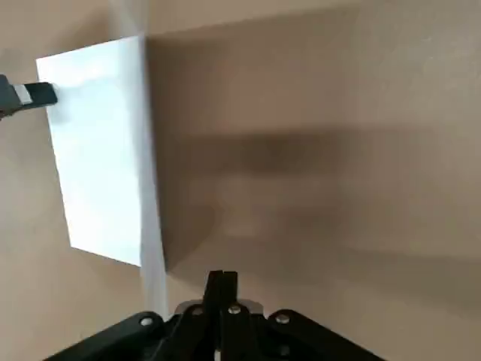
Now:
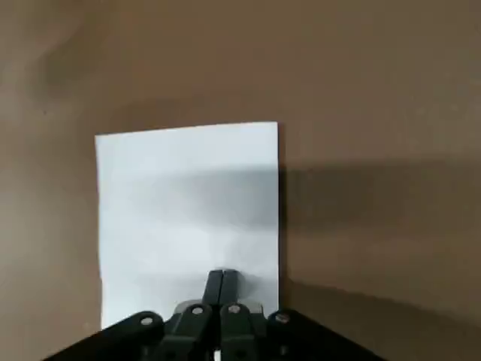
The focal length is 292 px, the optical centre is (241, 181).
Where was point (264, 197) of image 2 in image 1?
[135, 85]
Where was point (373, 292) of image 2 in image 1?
[192, 132]
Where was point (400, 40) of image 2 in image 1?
out of view
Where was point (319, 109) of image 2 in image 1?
[160, 24]
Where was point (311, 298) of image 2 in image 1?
[166, 144]
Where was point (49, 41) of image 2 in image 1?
out of view
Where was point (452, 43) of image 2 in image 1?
out of view
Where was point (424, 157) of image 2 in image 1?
[208, 49]
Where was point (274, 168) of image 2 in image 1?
[138, 64]
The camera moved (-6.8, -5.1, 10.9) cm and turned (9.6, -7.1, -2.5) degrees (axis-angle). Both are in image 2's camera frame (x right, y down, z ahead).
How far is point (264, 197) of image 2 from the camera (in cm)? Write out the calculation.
Match in image 1: (135, 85)
Lens distortion: small
Corrected for the turn = (135, 85) rotated by (-9.6, 7.1, 2.5) degrees = (181, 136)
Shift in x = 181 - 264 = -83 px
Pixels from centre = 181 - 241 = -60 px
Depth = (focal length * move right - pixels from centre * move ahead) / shift = (292 * (-6.8) - (-60) * 10.9) / (-83) = (-1985.6 - (-654)) / (-83) = -1331.6 / (-83) = 16.0 cm
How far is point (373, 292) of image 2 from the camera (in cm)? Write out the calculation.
Match in image 1: (192, 132)
Lens distortion: small
Corrected for the turn = (192, 132) rotated by (-9.6, 7.1, 2.5) degrees = (230, 180)
Shift in x = 230 - 373 = -143 px
Pixels from centre = 230 - 241 = -11 px
Depth = (focal length * move right - pixels from centre * move ahead) / shift = (292 * (-6.8) - (-11) * 10.9) / (-143) = (-1985.6 - (-119.9)) / (-143) = -1865.7 / (-143) = 13.0 cm
